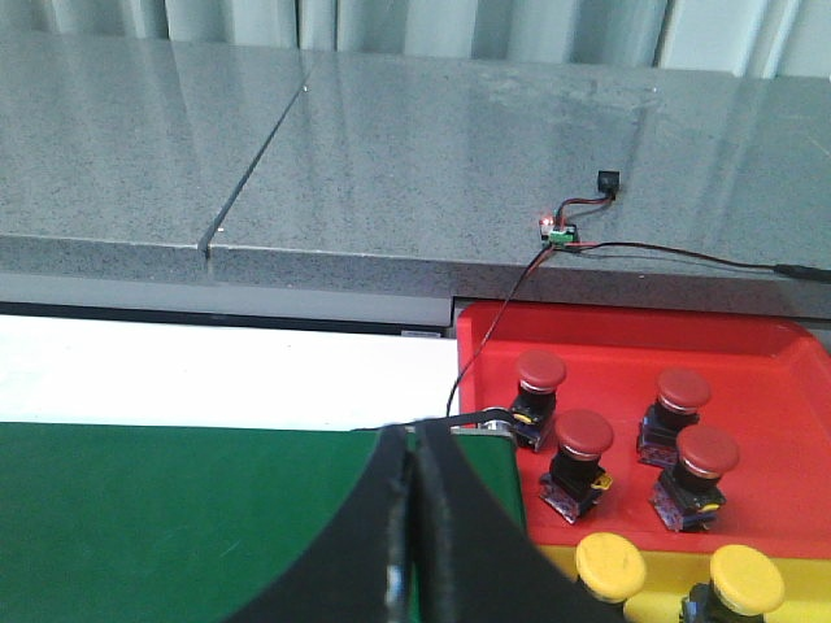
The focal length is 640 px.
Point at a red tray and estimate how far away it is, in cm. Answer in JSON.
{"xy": [766, 369], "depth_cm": 59.4}
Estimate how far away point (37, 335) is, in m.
0.60
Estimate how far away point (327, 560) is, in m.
0.07
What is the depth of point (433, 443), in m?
0.10
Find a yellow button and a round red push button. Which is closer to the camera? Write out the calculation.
Yellow button: at (748, 583), depth ≈ 34.3 cm
Round red push button: at (708, 451), depth ≈ 41.3 cm
Comparison: 34.3 < 41.3
Closer: yellow button
